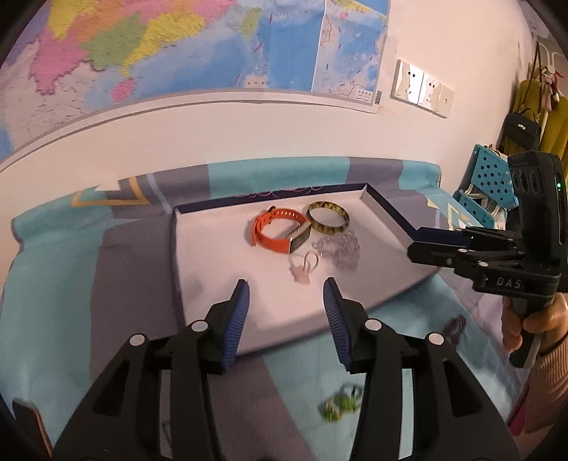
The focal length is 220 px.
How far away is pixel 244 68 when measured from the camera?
23.4cm

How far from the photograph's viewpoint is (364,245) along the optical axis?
274 millimetres

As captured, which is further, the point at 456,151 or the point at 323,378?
the point at 456,151

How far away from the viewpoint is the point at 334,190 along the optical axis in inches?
12.77

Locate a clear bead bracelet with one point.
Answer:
[337,250]

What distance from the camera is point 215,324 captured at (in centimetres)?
7.9

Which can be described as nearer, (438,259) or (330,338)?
(438,259)

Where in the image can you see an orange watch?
(277, 232)

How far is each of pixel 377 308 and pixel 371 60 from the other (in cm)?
38.8

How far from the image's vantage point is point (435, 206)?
38.6 cm

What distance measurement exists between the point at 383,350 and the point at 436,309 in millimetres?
217

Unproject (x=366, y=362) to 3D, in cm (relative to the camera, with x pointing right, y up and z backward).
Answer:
(2.9, -4.7, -6.3)

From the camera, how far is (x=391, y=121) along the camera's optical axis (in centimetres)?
37.8

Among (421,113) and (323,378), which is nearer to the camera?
(323,378)

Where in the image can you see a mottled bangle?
(328, 218)

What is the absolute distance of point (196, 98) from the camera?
23.8 cm

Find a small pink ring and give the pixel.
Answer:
(308, 268)

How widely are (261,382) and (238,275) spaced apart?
0.11m

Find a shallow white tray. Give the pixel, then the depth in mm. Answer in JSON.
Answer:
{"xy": [199, 248], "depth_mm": 235}

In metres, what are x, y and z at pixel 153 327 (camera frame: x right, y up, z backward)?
(-0.122, -0.091, -0.159)

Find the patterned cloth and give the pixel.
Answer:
(53,283)

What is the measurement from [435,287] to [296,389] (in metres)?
0.22

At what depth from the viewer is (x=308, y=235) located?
0.26 m
